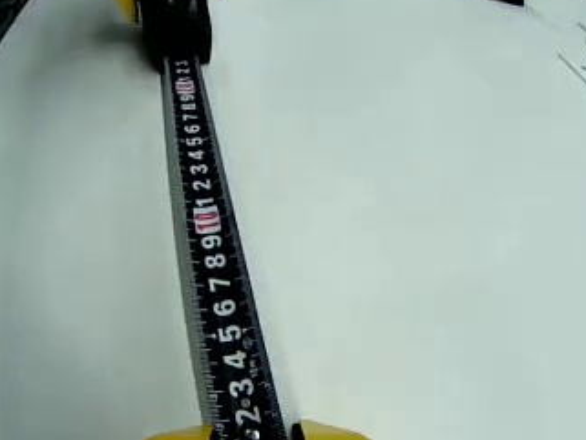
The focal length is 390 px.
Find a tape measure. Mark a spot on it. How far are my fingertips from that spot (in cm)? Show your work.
Where the fingertips would meet: at (256, 423), depth ~ 12.5 cm
Tape measure: at (240, 404), depth ~ 12.3 cm
Ahead = object depth - fingertip depth = 12.3 - 12.5 = -0.2 cm
Right of the fingertips ~ -0.6 cm
Down from the fingertips ~ -0.8 cm
Total distance = sqrt(ahead**2 + right**2 + down**2) = sqrt((-0.2)**2 + (-0.6)**2 + (-0.8)**2) = 1.0 cm
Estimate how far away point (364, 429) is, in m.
0.126
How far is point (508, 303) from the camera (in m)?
0.147
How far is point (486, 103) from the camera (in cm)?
22.0
